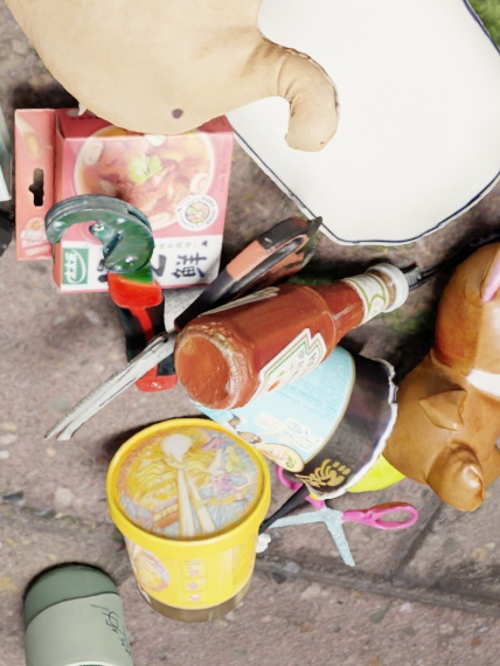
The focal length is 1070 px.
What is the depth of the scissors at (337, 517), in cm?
85.5
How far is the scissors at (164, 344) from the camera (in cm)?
70.2
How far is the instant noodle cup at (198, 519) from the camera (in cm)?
80.4
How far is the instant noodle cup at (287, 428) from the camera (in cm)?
76.4
